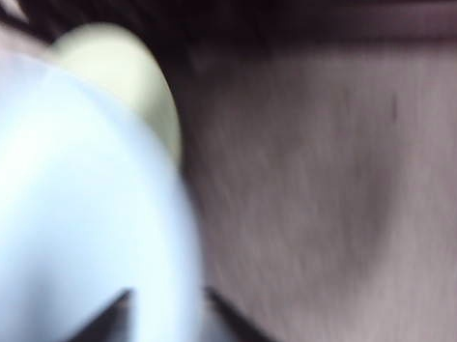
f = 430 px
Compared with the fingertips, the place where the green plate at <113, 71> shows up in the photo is higher.
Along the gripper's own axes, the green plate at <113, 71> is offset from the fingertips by 2 in to the left, 2 in up and 9 in forward.
